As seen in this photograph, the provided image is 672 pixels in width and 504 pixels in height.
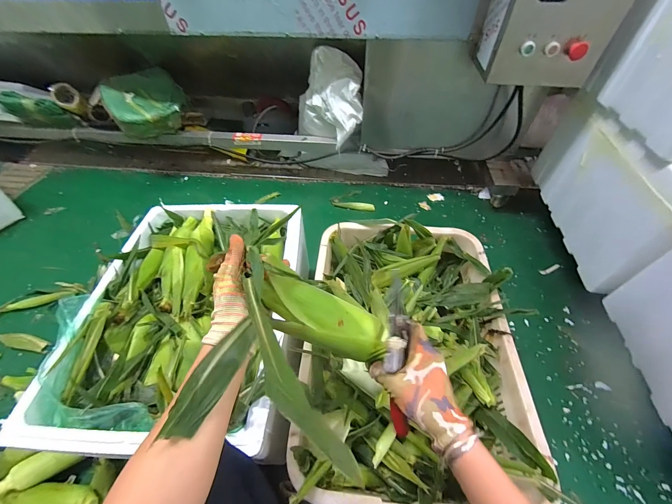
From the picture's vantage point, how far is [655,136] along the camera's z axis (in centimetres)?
65.3

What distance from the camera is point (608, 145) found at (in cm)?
79.8

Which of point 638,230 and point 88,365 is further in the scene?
point 638,230

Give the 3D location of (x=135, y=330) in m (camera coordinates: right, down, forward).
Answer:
(-0.449, 0.175, 0.634)

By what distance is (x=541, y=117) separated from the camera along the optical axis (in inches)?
62.55

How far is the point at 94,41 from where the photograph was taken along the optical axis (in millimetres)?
1249

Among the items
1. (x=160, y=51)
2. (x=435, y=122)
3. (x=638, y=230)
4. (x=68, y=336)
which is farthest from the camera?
(x=160, y=51)

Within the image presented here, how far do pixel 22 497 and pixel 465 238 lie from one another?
3.876ft

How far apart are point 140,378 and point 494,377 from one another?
2.412ft

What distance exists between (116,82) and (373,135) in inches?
43.68

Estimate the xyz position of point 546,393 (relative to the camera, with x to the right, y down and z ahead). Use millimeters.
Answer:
(584, 391, 783)

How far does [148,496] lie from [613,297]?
1.05 meters

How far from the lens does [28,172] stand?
141.1 centimetres

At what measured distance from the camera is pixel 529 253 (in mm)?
1116

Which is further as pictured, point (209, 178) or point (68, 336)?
point (209, 178)

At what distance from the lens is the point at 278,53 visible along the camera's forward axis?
4.383 feet

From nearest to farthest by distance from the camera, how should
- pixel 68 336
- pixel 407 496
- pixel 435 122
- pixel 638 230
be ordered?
pixel 407 496
pixel 68 336
pixel 638 230
pixel 435 122

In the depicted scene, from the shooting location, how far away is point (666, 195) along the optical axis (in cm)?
63.0

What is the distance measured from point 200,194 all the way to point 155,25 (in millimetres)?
1113

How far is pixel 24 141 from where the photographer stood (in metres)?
1.46

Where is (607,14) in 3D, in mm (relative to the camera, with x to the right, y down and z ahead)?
(648, -565, 674)

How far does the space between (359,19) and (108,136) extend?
1.37 metres

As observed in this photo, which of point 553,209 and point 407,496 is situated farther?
point 553,209
